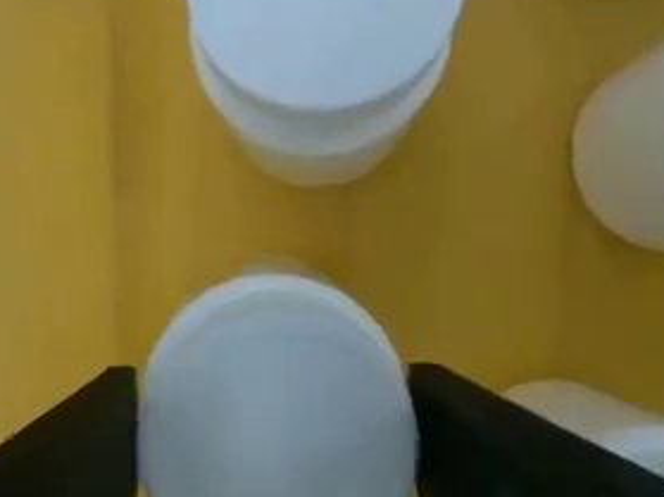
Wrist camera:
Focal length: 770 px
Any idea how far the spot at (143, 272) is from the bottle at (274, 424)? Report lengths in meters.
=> About 0.081 m.
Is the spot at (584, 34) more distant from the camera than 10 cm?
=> Yep.
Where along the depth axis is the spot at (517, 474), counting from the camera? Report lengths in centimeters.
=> About 7.7 cm.
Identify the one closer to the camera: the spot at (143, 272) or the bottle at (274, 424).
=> The bottle at (274, 424).
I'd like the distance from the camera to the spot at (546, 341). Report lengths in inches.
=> About 6.6 in.
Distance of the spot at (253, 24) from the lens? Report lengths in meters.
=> About 0.097 m.
